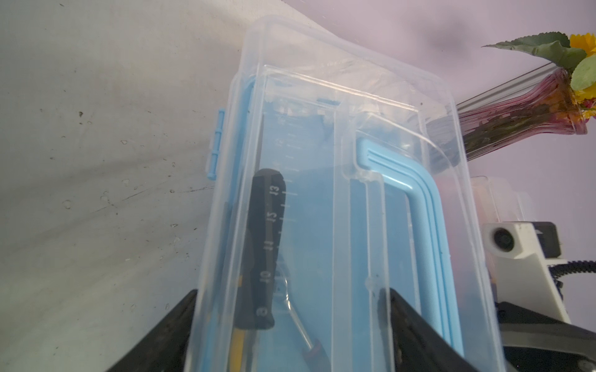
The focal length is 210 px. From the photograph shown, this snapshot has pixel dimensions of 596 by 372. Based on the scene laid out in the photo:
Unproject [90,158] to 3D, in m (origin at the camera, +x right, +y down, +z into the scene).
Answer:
(-0.140, -0.016, 0.143)

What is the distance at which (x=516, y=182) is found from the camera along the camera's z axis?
613 millimetres

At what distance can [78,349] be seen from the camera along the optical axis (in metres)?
0.124

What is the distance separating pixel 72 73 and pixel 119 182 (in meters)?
0.077

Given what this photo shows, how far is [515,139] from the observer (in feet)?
1.145

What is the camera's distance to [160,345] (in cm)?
6.3

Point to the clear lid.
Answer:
[322,128]

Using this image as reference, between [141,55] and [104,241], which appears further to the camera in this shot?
[141,55]

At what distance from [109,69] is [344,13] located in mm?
360

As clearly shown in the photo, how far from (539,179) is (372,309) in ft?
2.571

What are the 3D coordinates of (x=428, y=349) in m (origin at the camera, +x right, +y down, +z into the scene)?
(0.043, 0.050, 0.066)

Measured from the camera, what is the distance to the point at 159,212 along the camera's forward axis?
16.0cm

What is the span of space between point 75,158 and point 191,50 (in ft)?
0.422

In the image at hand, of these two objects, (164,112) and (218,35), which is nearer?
(164,112)

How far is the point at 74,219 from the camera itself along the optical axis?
0.437 ft

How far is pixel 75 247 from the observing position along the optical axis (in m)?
0.131

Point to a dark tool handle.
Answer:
(262, 250)

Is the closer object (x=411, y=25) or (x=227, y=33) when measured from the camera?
(x=227, y=33)

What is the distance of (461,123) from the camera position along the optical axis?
0.385 meters
